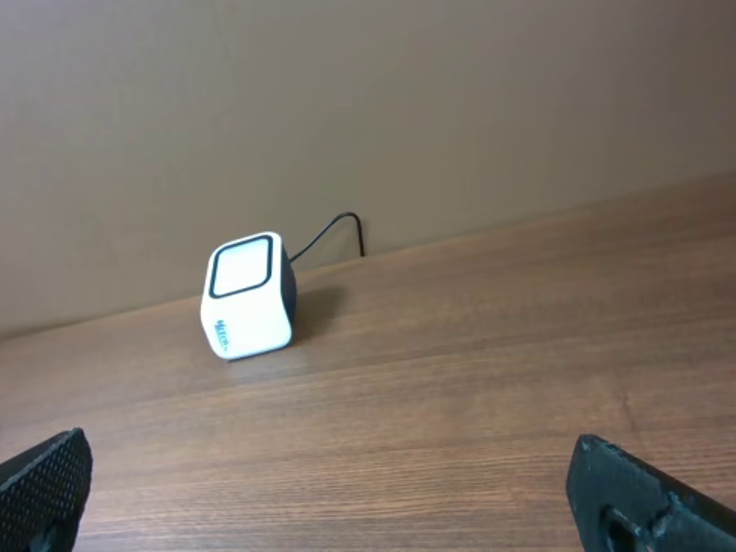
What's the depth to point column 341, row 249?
Approx. 64.1cm.

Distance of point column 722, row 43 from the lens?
Approx. 49.6cm.

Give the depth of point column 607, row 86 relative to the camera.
Approx. 52.2cm.

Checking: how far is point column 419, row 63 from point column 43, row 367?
Approx. 61.0cm.

